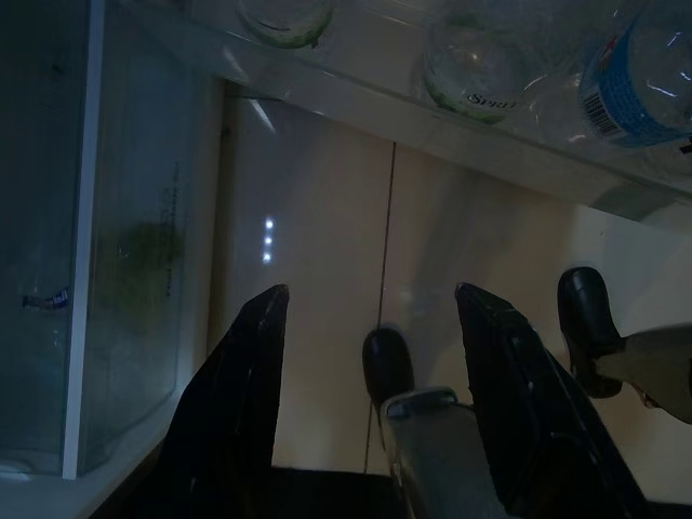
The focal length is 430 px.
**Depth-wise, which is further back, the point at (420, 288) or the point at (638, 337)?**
The point at (420, 288)

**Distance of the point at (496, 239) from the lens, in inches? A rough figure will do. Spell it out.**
Twenty-six inches

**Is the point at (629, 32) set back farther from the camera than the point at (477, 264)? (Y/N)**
N

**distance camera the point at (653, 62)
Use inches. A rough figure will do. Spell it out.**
Seven inches

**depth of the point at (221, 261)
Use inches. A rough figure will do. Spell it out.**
Twenty-five inches

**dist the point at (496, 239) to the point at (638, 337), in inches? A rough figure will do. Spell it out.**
Nine inches

